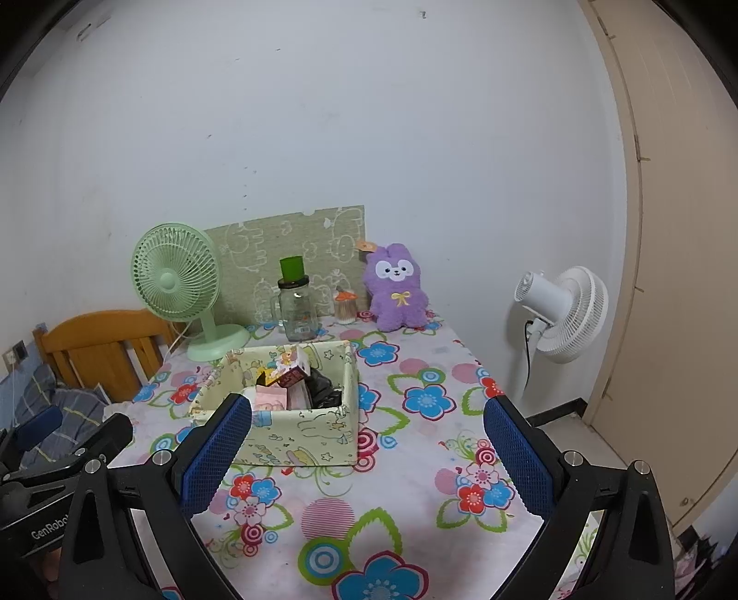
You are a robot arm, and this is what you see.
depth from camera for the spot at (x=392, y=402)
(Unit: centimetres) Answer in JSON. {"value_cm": 41.8}
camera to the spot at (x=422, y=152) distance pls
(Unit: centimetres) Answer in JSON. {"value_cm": 63.5}
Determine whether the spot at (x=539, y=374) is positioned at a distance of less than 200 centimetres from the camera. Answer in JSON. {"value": true}
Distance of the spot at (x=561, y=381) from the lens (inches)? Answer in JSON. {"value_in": 40.5}
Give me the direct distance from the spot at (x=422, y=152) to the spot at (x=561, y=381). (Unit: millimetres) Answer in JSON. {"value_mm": 1091}
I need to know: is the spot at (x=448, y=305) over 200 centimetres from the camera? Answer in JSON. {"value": false}
